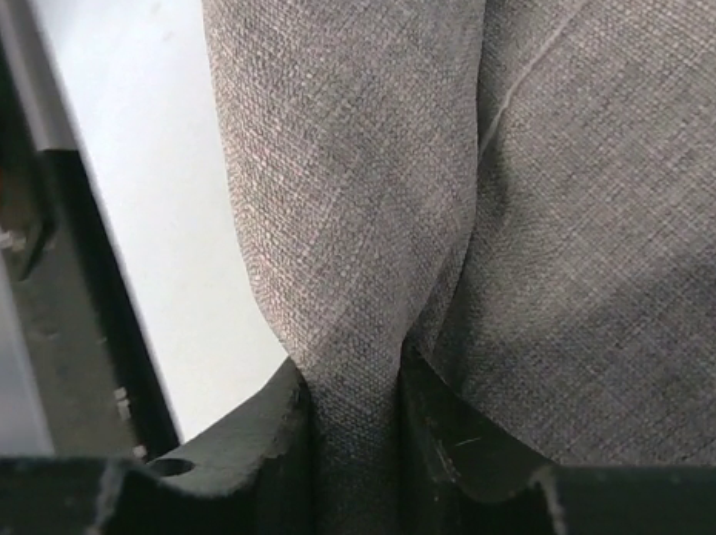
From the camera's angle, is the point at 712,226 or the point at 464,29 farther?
the point at 464,29

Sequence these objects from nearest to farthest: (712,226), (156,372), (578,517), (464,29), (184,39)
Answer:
1. (578,517)
2. (712,226)
3. (464,29)
4. (184,39)
5. (156,372)

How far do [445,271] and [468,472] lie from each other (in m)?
0.070

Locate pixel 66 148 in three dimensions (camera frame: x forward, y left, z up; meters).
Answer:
(0.322, 0.156, 0.064)

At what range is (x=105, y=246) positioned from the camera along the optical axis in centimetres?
30.9

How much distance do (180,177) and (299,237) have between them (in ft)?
0.458

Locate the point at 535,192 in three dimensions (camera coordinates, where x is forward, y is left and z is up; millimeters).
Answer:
(128, -37, 16)

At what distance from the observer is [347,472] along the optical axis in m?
0.118

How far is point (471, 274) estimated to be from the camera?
5.52 inches

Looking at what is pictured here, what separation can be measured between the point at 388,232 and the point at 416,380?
0.094 feet

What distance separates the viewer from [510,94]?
131mm

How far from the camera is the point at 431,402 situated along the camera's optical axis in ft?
0.327

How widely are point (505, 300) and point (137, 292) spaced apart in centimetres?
19.1

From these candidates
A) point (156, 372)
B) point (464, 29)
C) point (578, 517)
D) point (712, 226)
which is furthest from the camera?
point (156, 372)

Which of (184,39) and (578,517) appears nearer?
(578,517)

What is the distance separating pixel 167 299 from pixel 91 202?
3.86 inches

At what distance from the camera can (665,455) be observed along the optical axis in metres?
0.113

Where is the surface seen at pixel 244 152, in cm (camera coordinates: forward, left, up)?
(11.1, 2.1, 2.1)

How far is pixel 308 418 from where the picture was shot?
10.1cm

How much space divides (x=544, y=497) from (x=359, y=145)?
88 mm

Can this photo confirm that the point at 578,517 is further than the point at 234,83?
No

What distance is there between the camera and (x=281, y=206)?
110 mm

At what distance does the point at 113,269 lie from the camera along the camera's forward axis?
30.3 centimetres
